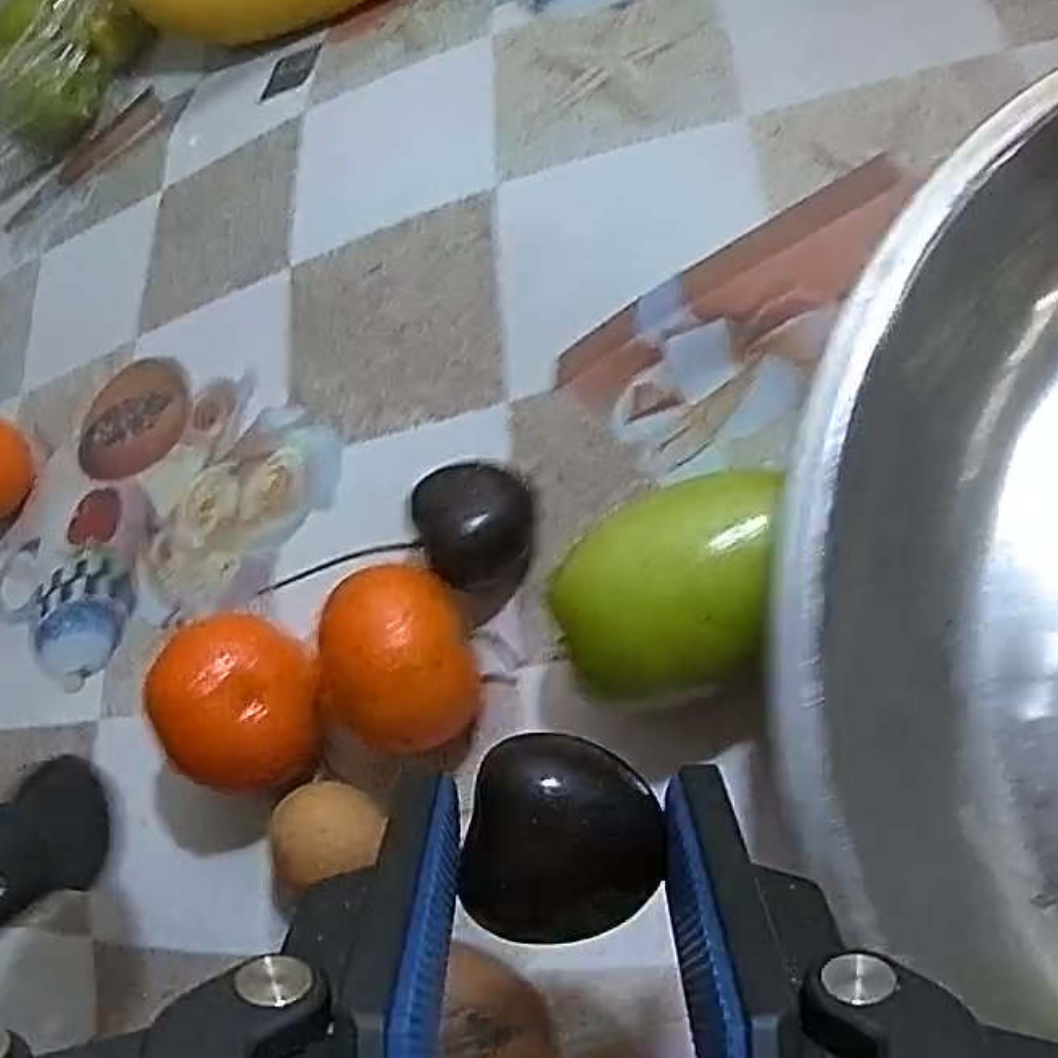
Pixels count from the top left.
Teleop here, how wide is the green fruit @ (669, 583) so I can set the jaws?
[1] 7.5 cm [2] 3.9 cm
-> 2
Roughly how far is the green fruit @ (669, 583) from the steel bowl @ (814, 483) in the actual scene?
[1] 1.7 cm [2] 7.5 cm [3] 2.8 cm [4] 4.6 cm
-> 3
